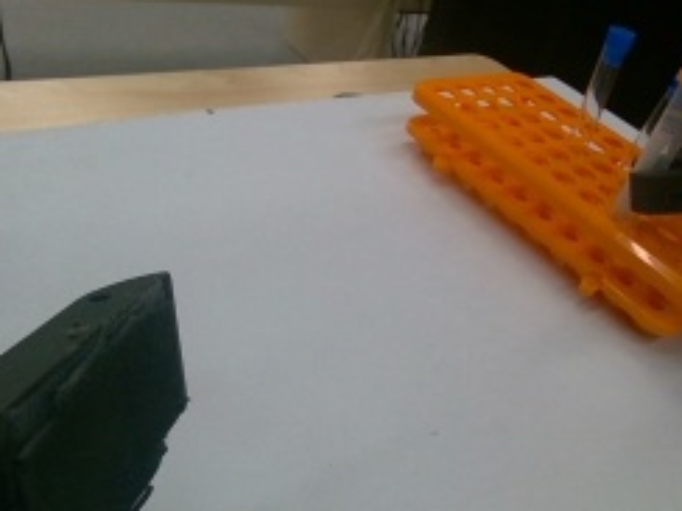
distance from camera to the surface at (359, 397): 26.7cm
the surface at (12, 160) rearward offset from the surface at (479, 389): 7.3cm
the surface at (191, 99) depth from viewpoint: 48.9cm
